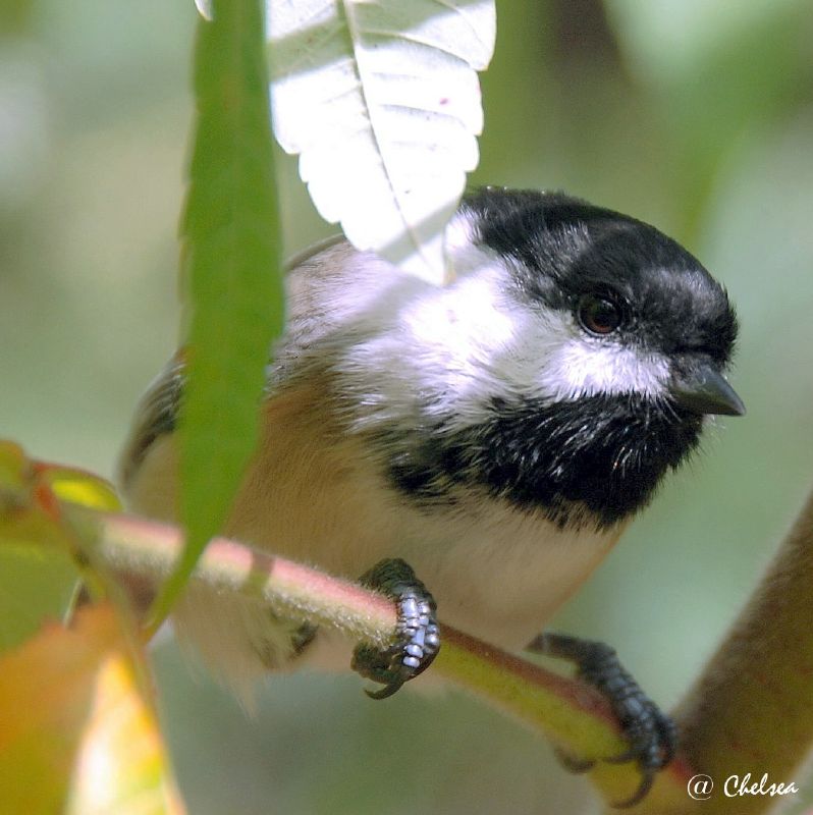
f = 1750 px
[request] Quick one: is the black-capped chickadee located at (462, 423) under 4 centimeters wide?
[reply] nope
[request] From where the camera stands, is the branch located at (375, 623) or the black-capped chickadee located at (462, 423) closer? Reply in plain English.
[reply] The branch is in front.
